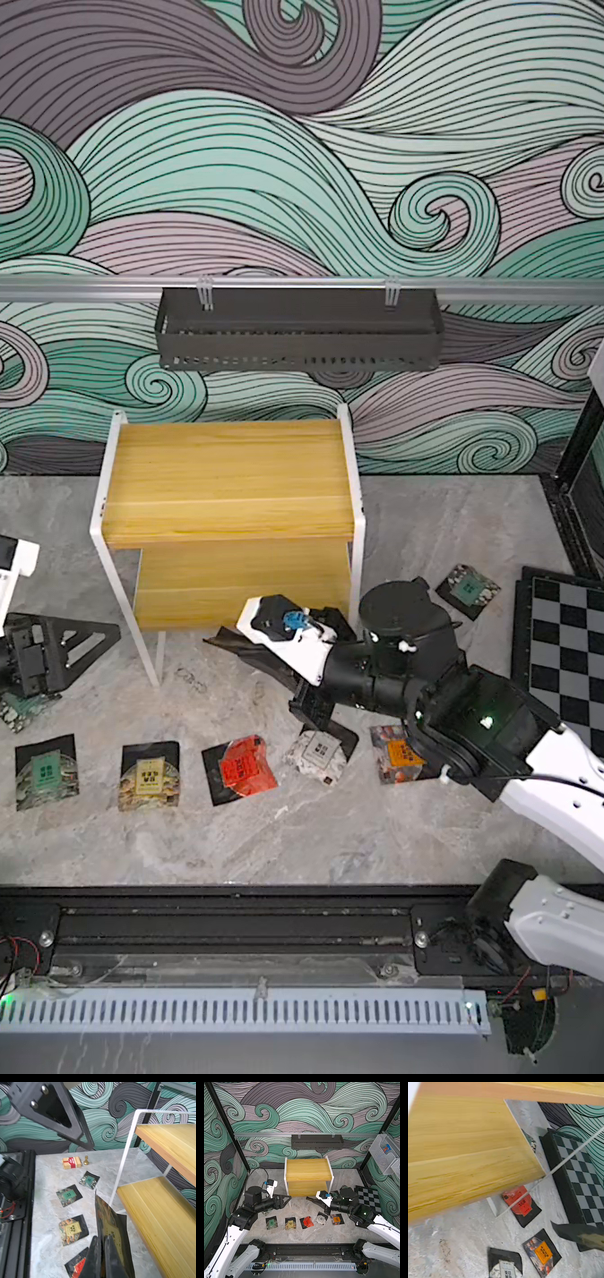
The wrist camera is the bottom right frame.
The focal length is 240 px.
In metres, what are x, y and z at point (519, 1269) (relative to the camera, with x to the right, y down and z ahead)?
(0.030, 0.168, 0.482)

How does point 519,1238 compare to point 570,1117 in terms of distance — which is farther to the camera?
point 570,1117

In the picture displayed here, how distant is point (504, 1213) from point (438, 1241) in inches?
6.22

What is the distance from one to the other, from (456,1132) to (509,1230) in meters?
0.256

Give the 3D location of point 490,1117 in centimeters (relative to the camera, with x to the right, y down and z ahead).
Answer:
(-2.2, -9.2, 39.2)

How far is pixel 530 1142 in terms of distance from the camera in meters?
0.720

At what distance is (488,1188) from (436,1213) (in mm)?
75

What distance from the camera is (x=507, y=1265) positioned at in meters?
0.467

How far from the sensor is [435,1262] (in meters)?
0.405

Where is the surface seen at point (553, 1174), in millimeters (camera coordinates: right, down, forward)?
(144, -15, 701)

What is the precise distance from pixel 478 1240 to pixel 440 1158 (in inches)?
8.46

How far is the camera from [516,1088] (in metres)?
0.141

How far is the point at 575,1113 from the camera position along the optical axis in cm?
85.5

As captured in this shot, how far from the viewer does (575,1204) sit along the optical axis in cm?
64.2

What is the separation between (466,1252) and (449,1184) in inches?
7.53

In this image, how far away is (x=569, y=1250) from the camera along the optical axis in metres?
0.591

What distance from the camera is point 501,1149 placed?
0.368 m

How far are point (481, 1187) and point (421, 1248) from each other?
0.167 meters

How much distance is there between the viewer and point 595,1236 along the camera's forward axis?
19.3 centimetres
